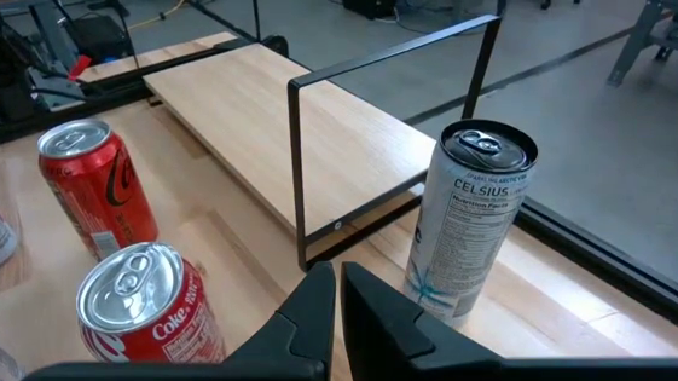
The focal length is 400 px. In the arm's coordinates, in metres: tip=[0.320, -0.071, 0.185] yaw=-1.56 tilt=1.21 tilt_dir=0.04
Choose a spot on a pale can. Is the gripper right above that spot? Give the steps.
Pale can: at (484, 157)
Spot straight below the gripper: below the image
Error right in the image ≈ 0.084 m
Error up in the image ≈ 0.113 m
Image right, in the arm's axes = (cos(yaw), sin(yaw)) = (cos(-1.56), sin(-1.56)) = (0.011, -1.000)
Image up, in the arm's axes = (-sin(yaw), cos(yaw)) = (1.000, 0.011)
Move = error right × image right + error up × image up = 0.084 × (0.011, -1.000) + 0.113 × (1.000, 0.011) = (0.114, -0.083) m
Goal = tip + move = (0.320, -0.071) + (0.114, -0.083) = (0.434, -0.154) m
Distance to move = √(0.114² + (-0.083)²) = 0.141 m
Lined up (within 0.02 m)? 0.141 ≥ 0.02, so no
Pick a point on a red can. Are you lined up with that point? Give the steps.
Red can: at (86, 167)
Spot straight below the gripper: below the image
Error right in the image ≈ -0.182 m
Error up in the image ≈ 0.174 m
Image right, in the arm's axes = (cos(yaw), sin(yaw)) = (cos(-1.56), sin(-1.56)) = (0.011, -1.000)
Image up, in the arm's axes = (-sin(yaw), cos(yaw)) = (1.000, 0.011)
Move = error right × image right + error up × image up = -0.182 × (0.011, -1.000) + 0.174 × (1.000, 0.011) = (0.172, 0.184) m
Goal = tip + move = (0.320, -0.071) + (0.172, 0.184) = (0.492, 0.113) m
Distance to move = √(0.172² + 0.184²) = 0.252 m
Lined up (within 0.02 m)? 0.252 ≥ 0.02, so no
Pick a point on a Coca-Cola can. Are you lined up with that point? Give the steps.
Coca-Cola can: at (145, 316)
Spot straight below the gripper: below the image
Error right in the image ≈ -0.092 m
Error up in the image ≈ 0.039 m
Image right, in the arm's axes = (cos(yaw), sin(yaw)) = (cos(-1.56), sin(-1.56)) = (0.011, -1.000)
Image up, in the arm's axes = (-sin(yaw), cos(yaw)) = (1.000, 0.011)
Move = error right × image right + error up × image up = -0.092 × (0.011, -1.000) + 0.039 × (1.000, 0.011) = (0.038, 0.092) m
Goal = tip + move = (0.320, -0.071) + (0.038, 0.092) = (0.358, 0.021) m
Distance to move = √(0.038² + 0.092²) = 0.100 m
Lined up (within 0.02 m)? 0.100 ≥ 0.02, so no
